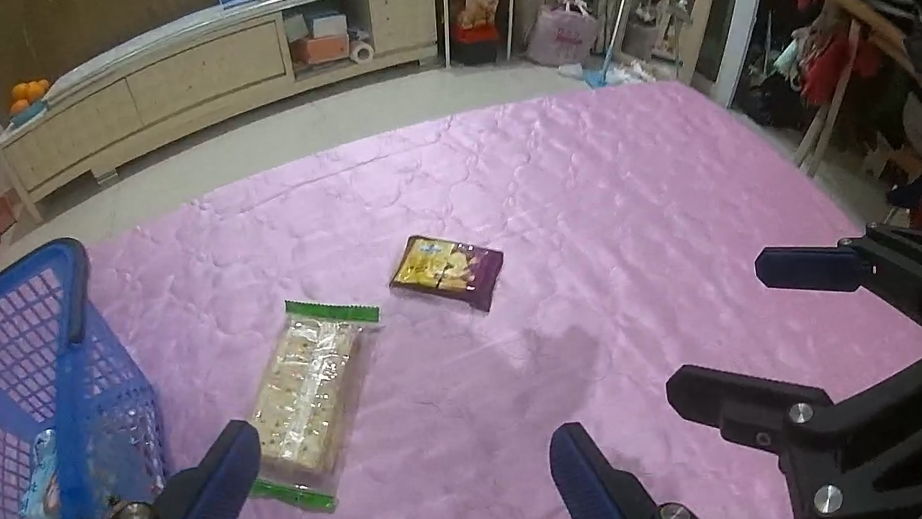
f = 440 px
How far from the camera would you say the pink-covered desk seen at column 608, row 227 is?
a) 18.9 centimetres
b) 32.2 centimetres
b) 32.2 centimetres
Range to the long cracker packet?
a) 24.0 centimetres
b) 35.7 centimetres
a) 24.0 centimetres
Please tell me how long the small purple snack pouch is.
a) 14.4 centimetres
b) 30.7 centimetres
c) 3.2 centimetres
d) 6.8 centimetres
d) 6.8 centimetres
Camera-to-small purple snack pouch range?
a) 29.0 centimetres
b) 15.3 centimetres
a) 29.0 centimetres
